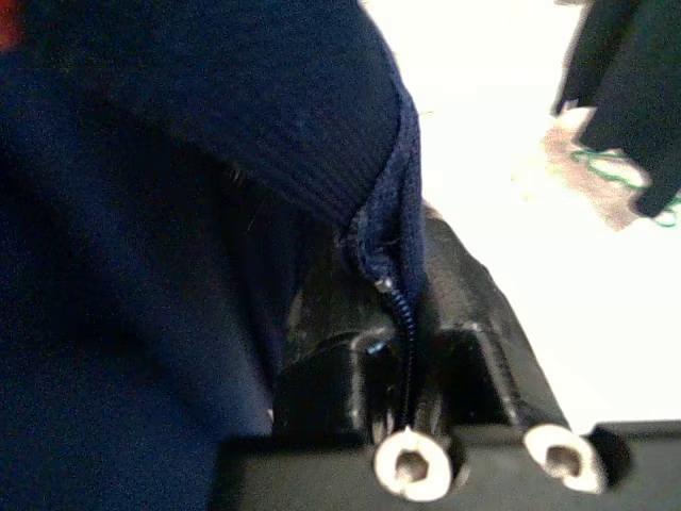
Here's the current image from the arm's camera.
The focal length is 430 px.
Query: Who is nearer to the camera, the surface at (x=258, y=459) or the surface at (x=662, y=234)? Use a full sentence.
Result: Of the surface at (x=258, y=459) and the surface at (x=662, y=234), the lower depth value goes to the surface at (x=258, y=459).
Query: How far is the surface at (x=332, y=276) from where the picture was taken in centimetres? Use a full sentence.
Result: The camera is separated from the surface at (x=332, y=276) by 6.3 centimeters.
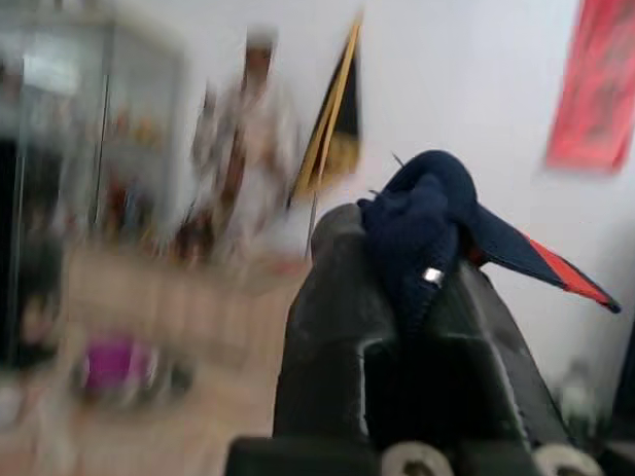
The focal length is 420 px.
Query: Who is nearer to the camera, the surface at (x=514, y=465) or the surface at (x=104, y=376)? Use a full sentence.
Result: Of the surface at (x=514, y=465) and the surface at (x=104, y=376), the lower depth value goes to the surface at (x=514, y=465).
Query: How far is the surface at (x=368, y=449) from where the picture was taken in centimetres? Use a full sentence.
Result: The camera is separated from the surface at (x=368, y=449) by 6.5 centimeters.
